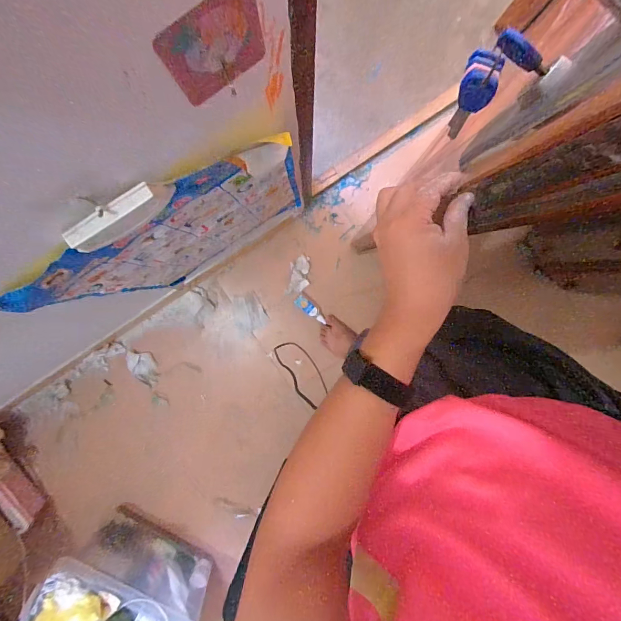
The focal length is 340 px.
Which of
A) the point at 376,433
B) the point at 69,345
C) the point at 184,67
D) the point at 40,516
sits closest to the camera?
the point at 184,67

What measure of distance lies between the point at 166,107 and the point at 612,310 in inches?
58.01

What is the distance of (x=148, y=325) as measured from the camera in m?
1.317

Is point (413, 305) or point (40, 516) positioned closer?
point (413, 305)

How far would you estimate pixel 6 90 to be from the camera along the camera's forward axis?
21.8 cm

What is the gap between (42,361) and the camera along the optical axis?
1.189 meters

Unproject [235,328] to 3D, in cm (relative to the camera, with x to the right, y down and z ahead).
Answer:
(-28.2, 6.8, 129.5)

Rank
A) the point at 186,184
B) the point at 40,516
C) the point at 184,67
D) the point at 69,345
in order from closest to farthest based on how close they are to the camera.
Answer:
the point at 184,67, the point at 186,184, the point at 69,345, the point at 40,516

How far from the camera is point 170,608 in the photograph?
127.9 centimetres

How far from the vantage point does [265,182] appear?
0.564m

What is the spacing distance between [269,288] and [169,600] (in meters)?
1.214

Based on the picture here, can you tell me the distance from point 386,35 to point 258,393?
1.358m

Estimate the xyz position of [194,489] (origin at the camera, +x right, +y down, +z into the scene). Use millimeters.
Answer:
(-500, 771, 1479)

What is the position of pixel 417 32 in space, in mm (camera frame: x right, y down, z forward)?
(366, -950, 1179)

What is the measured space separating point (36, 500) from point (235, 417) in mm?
884

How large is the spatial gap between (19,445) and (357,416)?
64.20 inches

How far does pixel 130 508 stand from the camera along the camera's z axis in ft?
4.694

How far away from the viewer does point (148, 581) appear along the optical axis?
1318 millimetres

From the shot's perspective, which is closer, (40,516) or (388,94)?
(388,94)

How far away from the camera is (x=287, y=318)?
1.264m

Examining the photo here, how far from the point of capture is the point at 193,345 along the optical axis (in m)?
1.334

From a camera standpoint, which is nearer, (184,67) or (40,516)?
(184,67)

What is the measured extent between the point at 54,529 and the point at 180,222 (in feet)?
5.609
